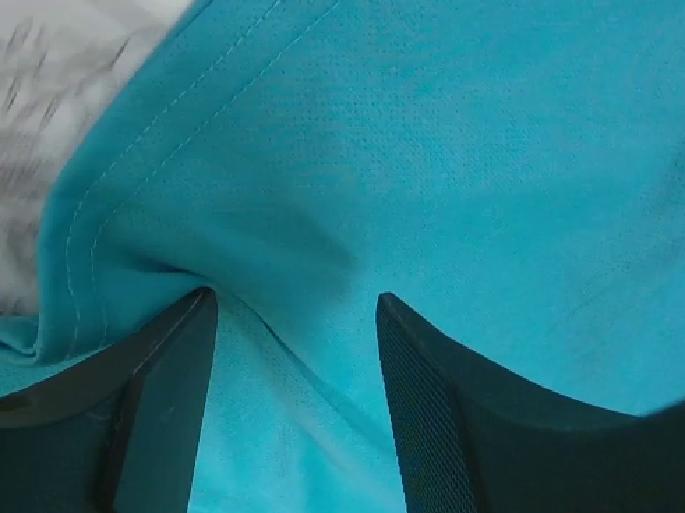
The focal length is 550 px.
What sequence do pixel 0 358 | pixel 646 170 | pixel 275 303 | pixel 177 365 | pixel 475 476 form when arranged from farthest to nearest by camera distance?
pixel 646 170
pixel 275 303
pixel 0 358
pixel 177 365
pixel 475 476

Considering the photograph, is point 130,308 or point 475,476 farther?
point 130,308

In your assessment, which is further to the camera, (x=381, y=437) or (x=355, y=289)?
(x=381, y=437)

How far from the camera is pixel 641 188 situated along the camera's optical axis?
182 millimetres

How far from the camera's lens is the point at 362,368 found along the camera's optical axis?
17.9 cm

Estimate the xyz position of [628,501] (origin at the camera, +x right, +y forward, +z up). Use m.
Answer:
(0.022, 0.044, -0.019)

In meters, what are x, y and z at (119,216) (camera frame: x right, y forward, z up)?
(-0.053, 0.125, 0.009)

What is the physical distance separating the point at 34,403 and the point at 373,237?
0.339 feet

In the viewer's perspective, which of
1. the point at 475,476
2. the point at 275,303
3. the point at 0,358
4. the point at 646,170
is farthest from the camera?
the point at 646,170

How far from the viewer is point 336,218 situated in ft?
0.488

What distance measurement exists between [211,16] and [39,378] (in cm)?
9.5

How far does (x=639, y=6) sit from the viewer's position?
147 mm

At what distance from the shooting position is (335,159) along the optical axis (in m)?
0.139

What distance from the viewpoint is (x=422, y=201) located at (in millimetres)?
155

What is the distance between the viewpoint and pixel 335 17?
0.121 m

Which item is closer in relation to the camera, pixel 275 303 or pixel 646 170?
pixel 275 303

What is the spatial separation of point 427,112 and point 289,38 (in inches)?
1.63

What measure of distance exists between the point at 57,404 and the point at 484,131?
0.122 metres

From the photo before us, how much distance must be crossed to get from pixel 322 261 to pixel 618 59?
9.9 cm

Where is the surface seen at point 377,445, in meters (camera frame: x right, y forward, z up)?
(0.012, 0.196, -0.066)

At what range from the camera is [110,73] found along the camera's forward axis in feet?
0.362

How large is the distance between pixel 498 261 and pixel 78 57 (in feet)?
0.439

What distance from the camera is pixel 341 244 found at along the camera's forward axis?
154 millimetres
